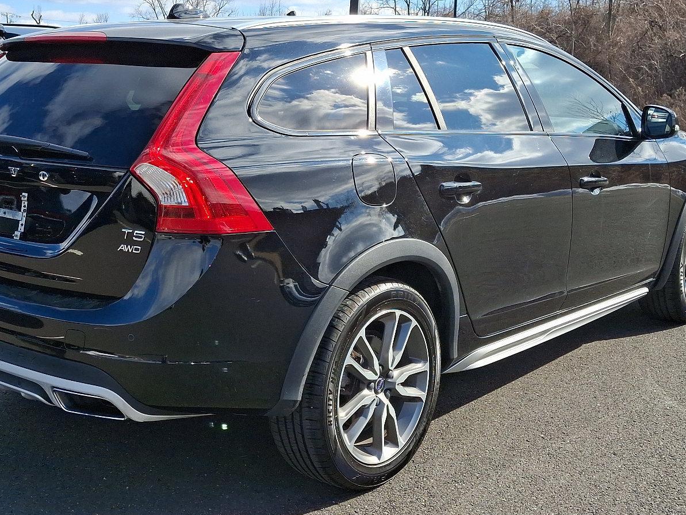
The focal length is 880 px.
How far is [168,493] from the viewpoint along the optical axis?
3.24 meters

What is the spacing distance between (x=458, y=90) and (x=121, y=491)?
84.4 inches

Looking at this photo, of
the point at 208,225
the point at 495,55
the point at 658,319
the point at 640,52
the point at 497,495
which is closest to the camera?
the point at 208,225

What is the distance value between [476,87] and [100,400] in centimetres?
215

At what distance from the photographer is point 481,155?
3.73 metres

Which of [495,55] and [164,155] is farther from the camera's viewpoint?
[495,55]

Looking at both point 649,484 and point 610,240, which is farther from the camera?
point 610,240

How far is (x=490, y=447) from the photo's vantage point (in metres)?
3.72

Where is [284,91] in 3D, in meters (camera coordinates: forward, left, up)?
(3.11, 0.21, 0.59)

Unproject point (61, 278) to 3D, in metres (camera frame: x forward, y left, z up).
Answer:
(2.89, 0.94, -0.07)

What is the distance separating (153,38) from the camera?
3.07 metres

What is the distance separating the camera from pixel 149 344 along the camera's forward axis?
275 centimetres

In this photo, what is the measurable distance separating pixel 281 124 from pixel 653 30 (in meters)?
36.4

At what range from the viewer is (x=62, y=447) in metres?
3.56

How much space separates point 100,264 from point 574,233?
2.39 metres

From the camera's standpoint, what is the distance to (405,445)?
11.3 feet

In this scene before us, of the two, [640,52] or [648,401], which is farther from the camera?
[640,52]

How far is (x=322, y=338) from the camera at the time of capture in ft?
9.97

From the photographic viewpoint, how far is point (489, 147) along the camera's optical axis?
3.80 meters

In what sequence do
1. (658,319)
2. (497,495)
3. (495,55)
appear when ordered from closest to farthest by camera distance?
(497,495), (495,55), (658,319)

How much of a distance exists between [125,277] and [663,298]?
146 inches

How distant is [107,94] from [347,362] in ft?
4.18

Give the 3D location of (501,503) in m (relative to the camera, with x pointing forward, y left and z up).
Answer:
(3.24, -0.58, -0.90)
